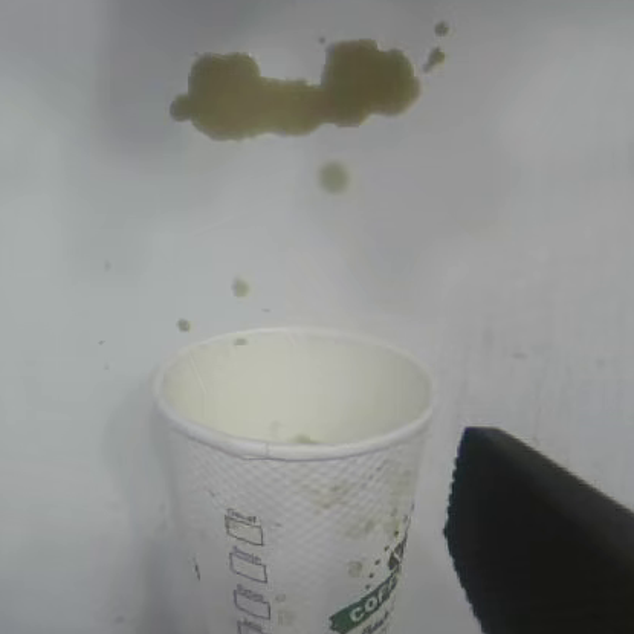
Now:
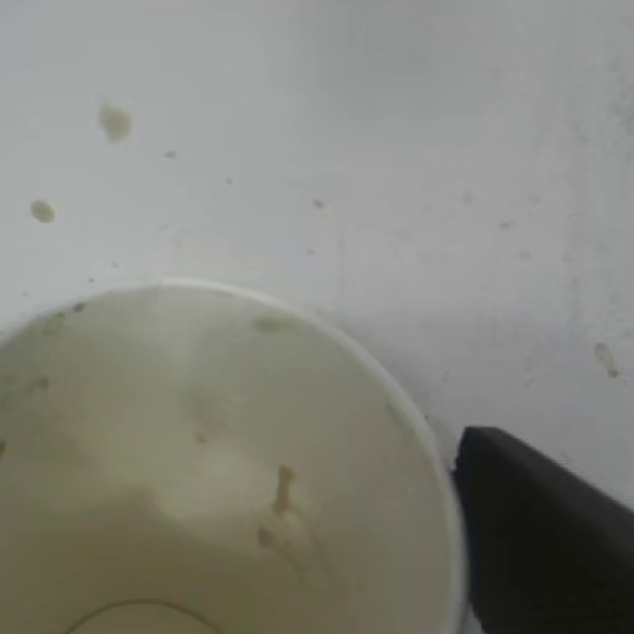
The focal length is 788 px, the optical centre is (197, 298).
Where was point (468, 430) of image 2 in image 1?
on the gripper
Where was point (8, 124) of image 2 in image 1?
[195, 279]
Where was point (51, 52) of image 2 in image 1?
[231, 250]
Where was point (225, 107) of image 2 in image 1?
[313, 296]
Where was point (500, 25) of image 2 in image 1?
[450, 288]
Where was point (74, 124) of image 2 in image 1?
[231, 286]
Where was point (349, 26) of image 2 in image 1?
[382, 273]
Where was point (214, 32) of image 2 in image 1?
[317, 260]
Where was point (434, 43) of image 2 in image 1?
[420, 289]
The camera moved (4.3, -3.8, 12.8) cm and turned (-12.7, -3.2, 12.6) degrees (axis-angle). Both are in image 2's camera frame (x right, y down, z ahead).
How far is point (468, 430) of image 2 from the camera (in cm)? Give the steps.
In image 1: it moves with the camera, so can't triangulate
Estimated depth ≈ 12.1 cm
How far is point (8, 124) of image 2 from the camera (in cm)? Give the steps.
In image 1: (195, 279)
Lens distortion: small
Corrected for the turn = (195, 279) rotated by (12.7, 3.2, -12.6) degrees = (216, 98)
Shift in x = 216 − 8 = 208 px
Pixels from centre = 216 − 197 = 19 px
Depth = (focal length × move right − pixels from centre × move ahead) / shift = (788 × 4.3 − 19 × 12.8) / 208 = (3388.4 − 243.2) / 208 = 3145.2 / 208 = 15.1 cm
